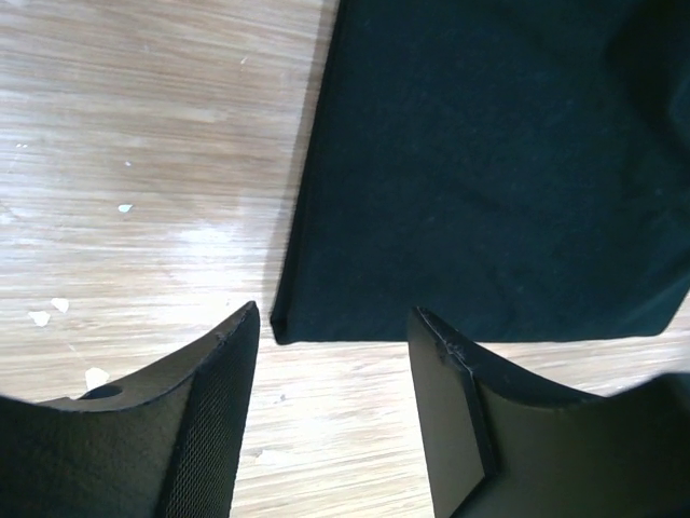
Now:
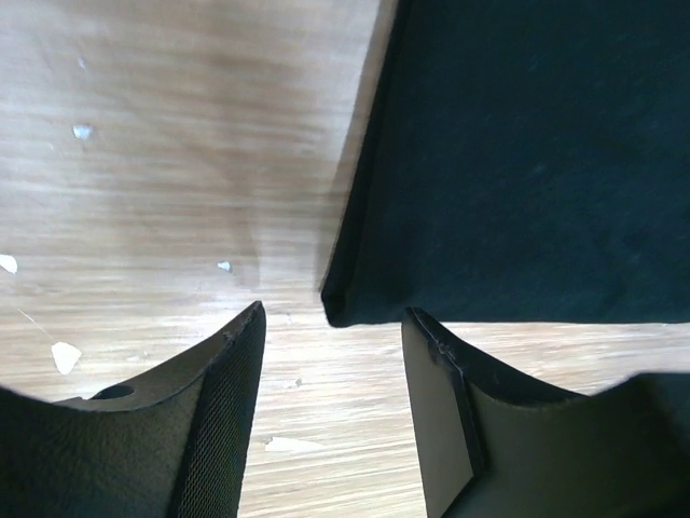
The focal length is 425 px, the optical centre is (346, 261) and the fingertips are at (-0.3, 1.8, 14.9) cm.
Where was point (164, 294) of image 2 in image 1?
[174, 325]
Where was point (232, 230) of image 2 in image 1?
[224, 273]
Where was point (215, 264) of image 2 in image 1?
[212, 300]
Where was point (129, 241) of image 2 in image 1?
[152, 284]
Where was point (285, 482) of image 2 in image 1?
[274, 496]
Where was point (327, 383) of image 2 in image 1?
[306, 398]
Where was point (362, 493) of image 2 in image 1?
[344, 507]
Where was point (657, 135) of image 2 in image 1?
[518, 193]
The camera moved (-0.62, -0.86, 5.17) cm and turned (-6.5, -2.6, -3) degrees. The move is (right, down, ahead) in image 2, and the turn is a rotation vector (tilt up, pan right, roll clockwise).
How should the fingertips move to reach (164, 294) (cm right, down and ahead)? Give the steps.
In image 1: (174, 325)
Lens distortion: small
With the camera's turn undone = (174, 325) rotated by (6.5, 2.6, 3) degrees = (196, 267)
Parallax in x = 196 - 164 = 32 px
Pixels from centre = 196 - 346 = -150 px
Depth = (focal length * move right - pixels from centre * move ahead) / parallax = (425 * (-0.62) - (-150) * 5.17) / 32 = (-263.5 - (-775.5)) / 32 = 512 / 32 = 16.0 cm
Right of the camera = (x - centre x) * depth / focal length = (164 - 346) * 16.0 / 425 = -6.9 cm
Down from the camera = (y - centre y) * depth / focal length = (294 - 261) * 16.0 / 425 = 1.2 cm
From the fingertips = (right, down, depth) - fingertips = (-6.9, 1.2, 16.0) - (-0.3, 1.8, 14.9) = (-6.6, -0.6, 1.1) cm
Would closing now pinch that exact spot? no
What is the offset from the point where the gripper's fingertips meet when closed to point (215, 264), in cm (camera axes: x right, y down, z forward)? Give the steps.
In image 1: (212, 300)
Lens distortion: small
With the camera's turn undone = (212, 300) rotated by (6.5, 2.6, 3) degrees = (233, 245)
Parallax in y = 245 - 264 = -19 px
Pixels from centre = 245 - 261 = -16 px
Depth = (focal length * move down - pixels from centre * move ahead) / parallax = (425 * (-0.86) - (-16) * 5.17) / (-19) = (-365.5 - (-82.72)) / (-19) = -282.78 / (-19) = 14.9 cm
Right of the camera = (x - centre x) * depth / focal length = (215 - 346) * 14.9 / 425 = -4.6 cm
Down from the camera = (y - centre y) * depth / focal length = (264 - 261) * 14.9 / 425 = 0.1 cm
From the fingertips = (right, down, depth) - fingertips = (-4.6, 0.1, 14.9) - (-0.3, 1.8, 14.9) = (-4.3, -1.7, 0.0) cm
Would closing now pinch that exact spot? maybe
